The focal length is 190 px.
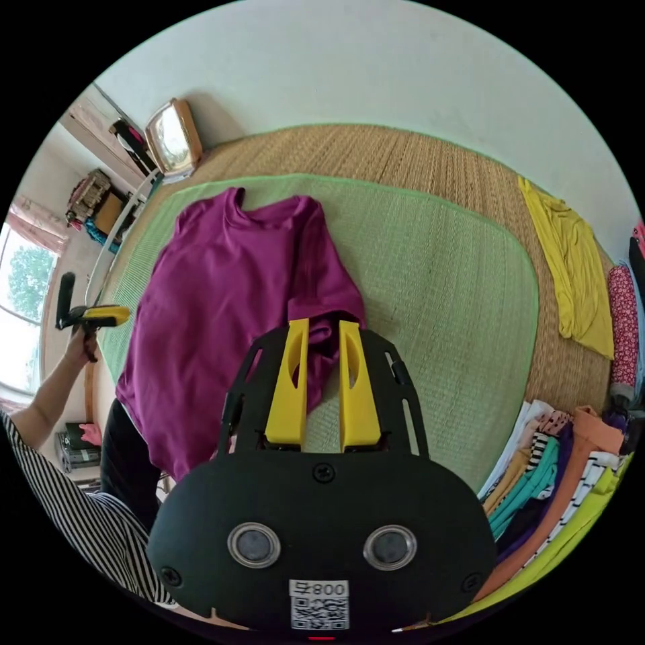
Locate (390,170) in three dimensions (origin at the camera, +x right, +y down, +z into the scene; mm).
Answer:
(135, -332, 303)

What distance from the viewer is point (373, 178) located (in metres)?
0.306

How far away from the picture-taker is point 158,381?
0.296 metres

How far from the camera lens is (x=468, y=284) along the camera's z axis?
0.233m

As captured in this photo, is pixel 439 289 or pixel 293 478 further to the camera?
pixel 439 289

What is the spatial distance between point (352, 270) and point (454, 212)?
0.227 meters

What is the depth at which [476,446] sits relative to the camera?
189 mm

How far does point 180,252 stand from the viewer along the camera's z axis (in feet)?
1.232

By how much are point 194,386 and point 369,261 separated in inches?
14.56

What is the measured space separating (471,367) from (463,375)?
18 mm

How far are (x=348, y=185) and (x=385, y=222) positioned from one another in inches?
4.93

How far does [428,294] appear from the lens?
0.802ft

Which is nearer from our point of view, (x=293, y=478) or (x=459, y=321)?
(x=293, y=478)

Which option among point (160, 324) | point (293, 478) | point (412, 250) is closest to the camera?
point (293, 478)

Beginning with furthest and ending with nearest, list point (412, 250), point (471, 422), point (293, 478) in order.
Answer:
point (412, 250), point (471, 422), point (293, 478)

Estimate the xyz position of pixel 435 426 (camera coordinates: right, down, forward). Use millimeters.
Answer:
(149, 134, 211)

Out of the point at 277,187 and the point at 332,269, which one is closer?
the point at 332,269

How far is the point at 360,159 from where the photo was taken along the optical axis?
0.324 metres

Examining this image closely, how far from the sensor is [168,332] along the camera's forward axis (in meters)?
0.322

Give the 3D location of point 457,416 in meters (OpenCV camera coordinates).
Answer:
(0.181, 0.122, 0.206)

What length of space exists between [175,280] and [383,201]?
475mm

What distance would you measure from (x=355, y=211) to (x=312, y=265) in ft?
0.437

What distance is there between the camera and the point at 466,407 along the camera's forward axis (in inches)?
8.06
